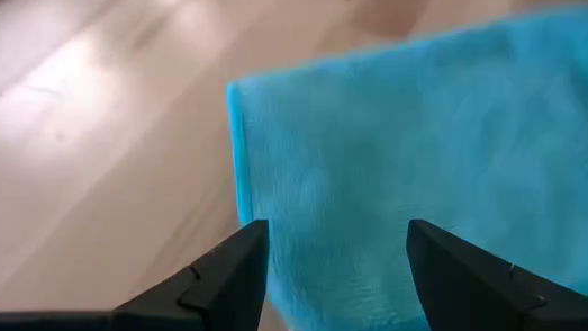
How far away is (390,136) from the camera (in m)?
0.17

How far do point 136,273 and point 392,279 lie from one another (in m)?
0.10

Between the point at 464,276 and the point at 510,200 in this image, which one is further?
the point at 510,200

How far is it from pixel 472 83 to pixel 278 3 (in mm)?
129

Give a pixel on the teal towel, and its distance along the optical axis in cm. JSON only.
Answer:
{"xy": [454, 182], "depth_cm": 14.9}

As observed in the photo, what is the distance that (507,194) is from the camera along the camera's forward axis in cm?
14.3

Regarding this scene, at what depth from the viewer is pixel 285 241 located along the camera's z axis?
14.4 centimetres

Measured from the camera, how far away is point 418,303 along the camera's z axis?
4.99 inches

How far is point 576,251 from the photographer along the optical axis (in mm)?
129

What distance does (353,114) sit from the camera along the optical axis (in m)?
0.17

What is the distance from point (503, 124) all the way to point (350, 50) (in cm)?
8.9

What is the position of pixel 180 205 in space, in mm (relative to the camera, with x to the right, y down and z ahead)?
(-49, 17, 159)

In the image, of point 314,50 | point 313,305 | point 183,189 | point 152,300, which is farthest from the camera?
point 314,50

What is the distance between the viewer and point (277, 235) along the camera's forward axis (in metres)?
0.15

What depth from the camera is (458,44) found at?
7.55 inches

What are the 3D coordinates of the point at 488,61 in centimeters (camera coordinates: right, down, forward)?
(10.0, -5.3, 18.3)

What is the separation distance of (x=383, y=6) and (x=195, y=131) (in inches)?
5.50

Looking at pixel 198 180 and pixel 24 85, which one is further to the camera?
pixel 24 85
